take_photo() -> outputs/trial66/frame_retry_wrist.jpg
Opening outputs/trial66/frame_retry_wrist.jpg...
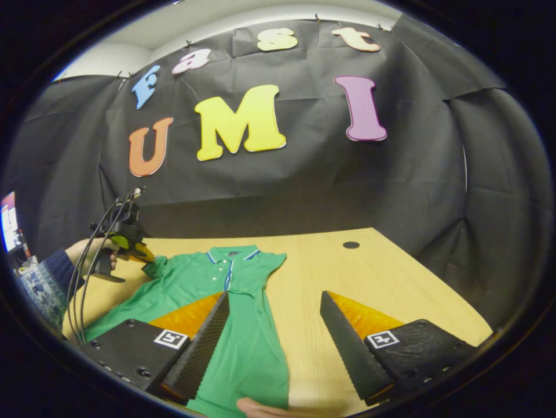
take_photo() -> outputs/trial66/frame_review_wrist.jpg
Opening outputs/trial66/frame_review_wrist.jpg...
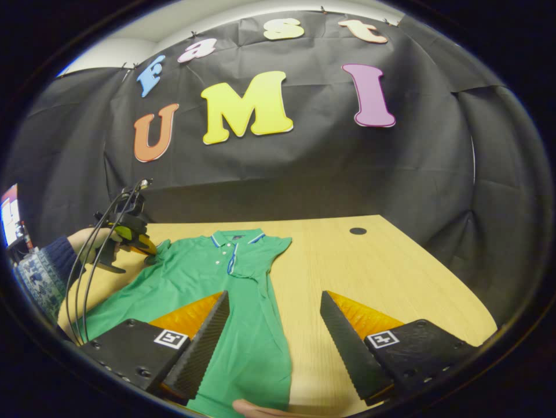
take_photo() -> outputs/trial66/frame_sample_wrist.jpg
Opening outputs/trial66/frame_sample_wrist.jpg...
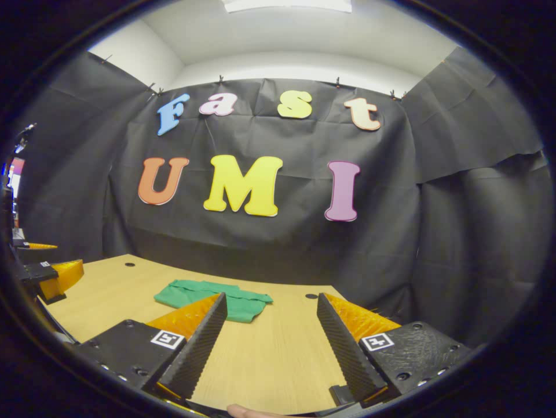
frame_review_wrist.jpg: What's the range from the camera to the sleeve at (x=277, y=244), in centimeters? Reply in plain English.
Maybe 48.3 cm.
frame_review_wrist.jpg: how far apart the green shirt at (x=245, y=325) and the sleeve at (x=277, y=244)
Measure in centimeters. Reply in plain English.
I get 27.5 cm.
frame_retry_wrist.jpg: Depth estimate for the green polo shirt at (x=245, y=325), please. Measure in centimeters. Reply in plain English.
The camera is 26.1 cm from the green polo shirt at (x=245, y=325).
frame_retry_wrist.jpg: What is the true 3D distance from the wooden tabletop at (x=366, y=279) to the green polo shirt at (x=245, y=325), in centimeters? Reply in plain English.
It's about 28.2 cm.
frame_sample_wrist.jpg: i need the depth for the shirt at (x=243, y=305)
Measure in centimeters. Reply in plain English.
Close to 53.6 cm.
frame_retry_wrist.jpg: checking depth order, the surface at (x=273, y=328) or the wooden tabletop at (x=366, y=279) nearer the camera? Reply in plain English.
The surface at (x=273, y=328) is the nearer one.
